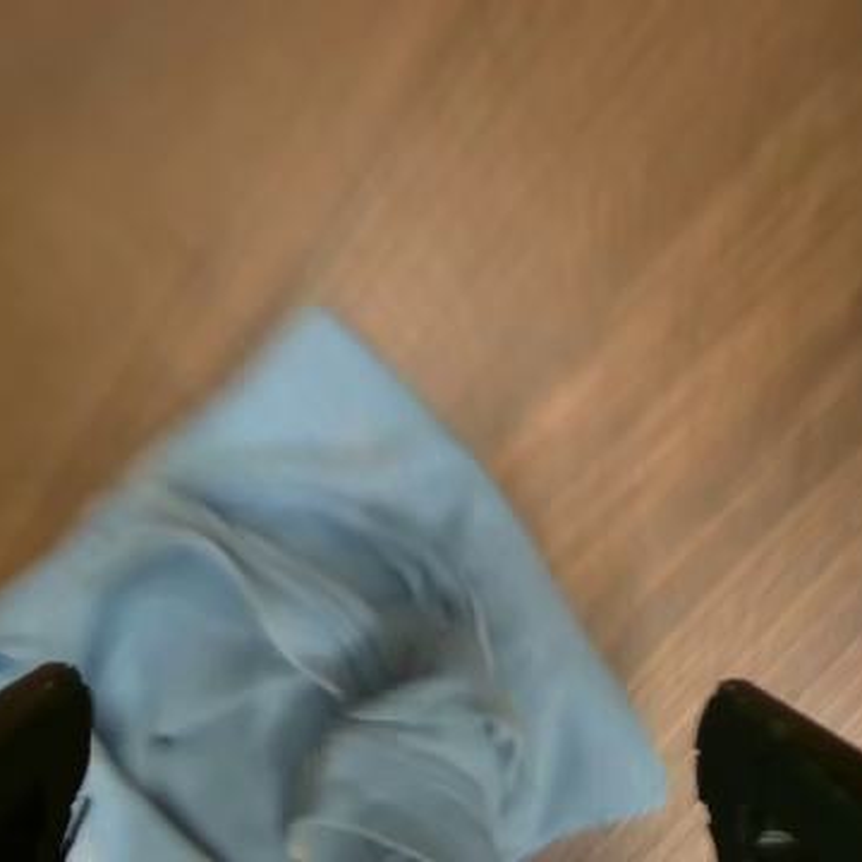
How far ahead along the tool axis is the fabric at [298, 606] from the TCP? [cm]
13.2 centimetres
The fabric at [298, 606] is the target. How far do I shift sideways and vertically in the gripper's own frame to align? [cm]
3.3 centimetres left, 9.0 centimetres down
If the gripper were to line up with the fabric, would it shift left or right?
left
